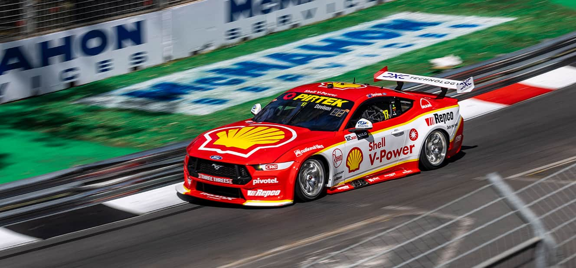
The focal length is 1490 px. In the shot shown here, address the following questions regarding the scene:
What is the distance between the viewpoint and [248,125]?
19.6 metres

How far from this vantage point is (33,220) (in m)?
17.6

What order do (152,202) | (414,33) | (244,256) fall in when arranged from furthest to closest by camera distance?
(414,33), (152,202), (244,256)

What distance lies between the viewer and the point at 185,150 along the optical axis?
22.8 m

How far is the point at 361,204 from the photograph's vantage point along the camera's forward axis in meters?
18.0

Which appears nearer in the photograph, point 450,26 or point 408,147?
point 408,147

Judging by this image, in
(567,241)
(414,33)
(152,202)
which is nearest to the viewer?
(567,241)

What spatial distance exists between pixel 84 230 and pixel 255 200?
2.12m

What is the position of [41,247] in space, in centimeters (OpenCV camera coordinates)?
(-260, 120, 1569)

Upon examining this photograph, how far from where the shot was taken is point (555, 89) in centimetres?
2956

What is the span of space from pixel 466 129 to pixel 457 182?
18.9 feet

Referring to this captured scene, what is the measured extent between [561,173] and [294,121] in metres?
8.37

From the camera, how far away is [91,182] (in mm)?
20016

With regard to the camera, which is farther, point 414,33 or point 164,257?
point 414,33

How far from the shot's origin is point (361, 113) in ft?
64.8

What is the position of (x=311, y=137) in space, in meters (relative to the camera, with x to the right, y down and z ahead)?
(0.29, 0.04, 18.42)

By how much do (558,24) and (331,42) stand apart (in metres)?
5.80

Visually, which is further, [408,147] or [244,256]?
[408,147]

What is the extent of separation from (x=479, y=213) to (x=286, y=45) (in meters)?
27.3

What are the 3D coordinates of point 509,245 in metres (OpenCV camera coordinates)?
(1.36, 0.68, 9.13)

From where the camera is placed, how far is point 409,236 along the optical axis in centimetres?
972

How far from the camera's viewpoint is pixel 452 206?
10281 mm

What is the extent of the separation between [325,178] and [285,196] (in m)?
1.00
